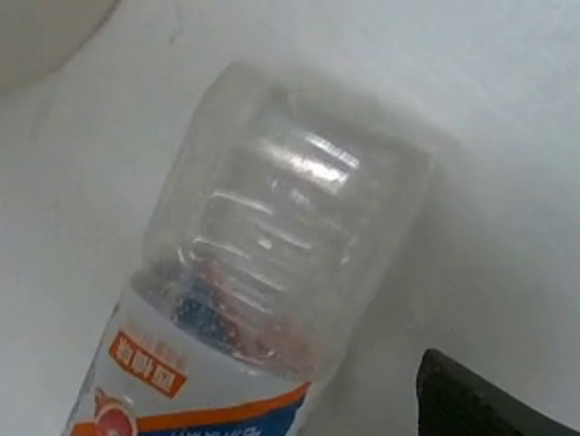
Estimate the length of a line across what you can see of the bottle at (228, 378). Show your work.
True size ≈ 5.9 cm
Edge pixels: (111, 320), (302, 415)
Size in the image = sqrt((302 - 111)^2 + (415 - 320)^2) = 213 px
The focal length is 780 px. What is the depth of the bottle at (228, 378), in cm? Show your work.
Depth = focal length * true size / size in the image = 780 * 5.9 / 213 = 21.6 cm
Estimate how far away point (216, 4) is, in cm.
25.1
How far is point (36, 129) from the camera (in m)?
0.282
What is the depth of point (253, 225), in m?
0.216
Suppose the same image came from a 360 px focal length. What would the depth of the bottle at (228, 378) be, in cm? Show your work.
Depth = focal length * true size / size in the image = 360 * 5.9 / 213 = 10.0 cm
